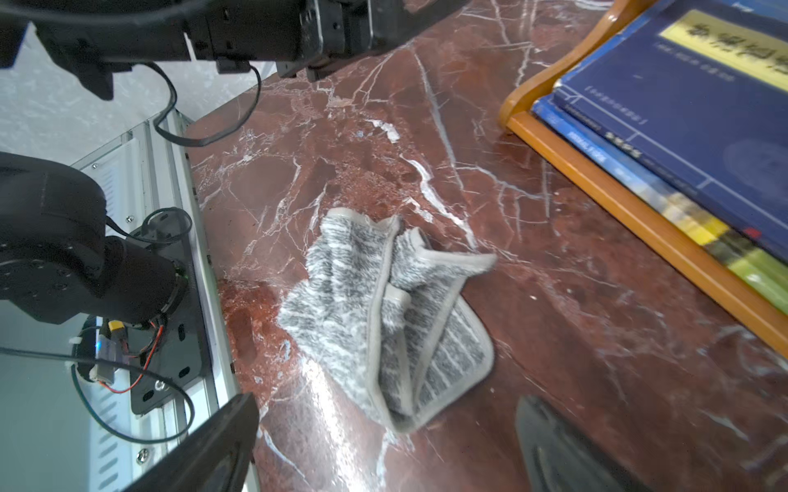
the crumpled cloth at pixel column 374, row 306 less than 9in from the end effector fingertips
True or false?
true
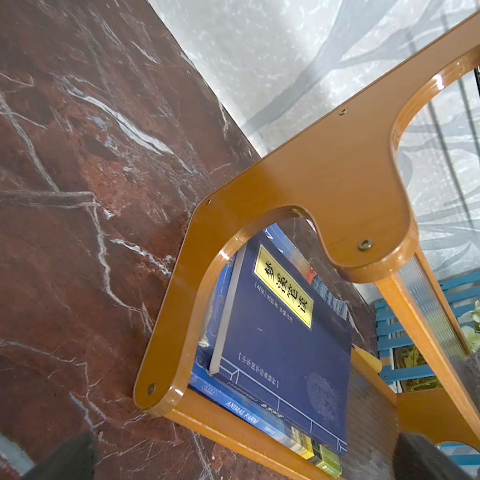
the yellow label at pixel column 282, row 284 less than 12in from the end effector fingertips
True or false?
true
